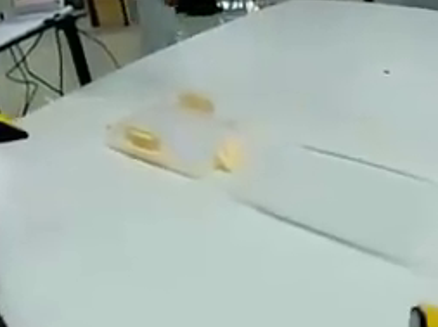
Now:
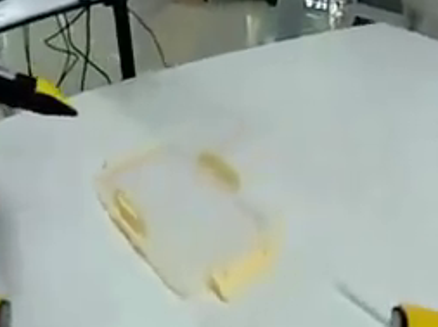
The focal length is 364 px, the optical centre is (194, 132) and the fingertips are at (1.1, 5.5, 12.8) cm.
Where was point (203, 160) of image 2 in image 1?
[183, 100]
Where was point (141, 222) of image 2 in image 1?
[155, 141]
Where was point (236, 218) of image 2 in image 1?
[217, 129]
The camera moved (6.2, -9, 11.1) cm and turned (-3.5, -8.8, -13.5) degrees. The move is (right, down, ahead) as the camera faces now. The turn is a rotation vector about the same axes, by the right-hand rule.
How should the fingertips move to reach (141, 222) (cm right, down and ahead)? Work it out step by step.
Match in image 1: (155, 141)
Lens distortion: small
Without the rotation = (155, 141) rotated by (3.5, 8.8, 13.5) degrees = (212, 116)
Parallax in y = 116 - 222 = -106 px
Pixels from centre = 116 - 132 = -16 px
Depth = (focal length * move down - pixels from centre * move ahead) / parallax = (364 * (-9) - (-16) * 11.1) / (-106) = (-3276 - (-177.6)) / (-106) = -3098.4 / (-106) = 29.2 cm
Right of the camera ~ -4.4 cm
Down from the camera ~ 7.4 cm
From the fingertips = (right, down, depth) - fingertips = (-4.4, 7.4, 29.2) - (1.1, 5.5, 12.8) = (-5.5, 1.9, 16.4) cm
Would the fingertips close on that exact spot? no
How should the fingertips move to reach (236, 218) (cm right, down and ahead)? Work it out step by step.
Match in image 1: (217, 129)
Lens distortion: small
Without the rotation = (217, 129) rotated by (3.5, 8.8, 13.5) degrees = (276, 119)
Parallax in y = 119 - 218 = -99 px
Pixels from centre = 119 - 132 = -13 px
Depth = (focal length * move down - pixels from centre * move ahead) / parallax = (364 * (-9) - (-13) * 11.1) / (-99) = (-3276 - (-144.3)) / (-99) = -3131.7 / (-99) = 31.6 cm
Right of the camera ~ 3.8 cm
Down from the camera ~ 7.7 cm
From the fingertips = (right, down, depth) - fingertips = (3.8, 7.7, 31.6) - (1.1, 5.5, 12.8) = (2.7, 2.2, 18.8) cm
Would the fingertips close on that exact spot? no
